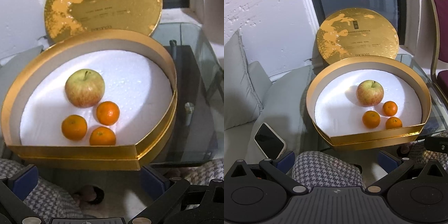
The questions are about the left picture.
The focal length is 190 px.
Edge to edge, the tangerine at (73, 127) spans two inches.
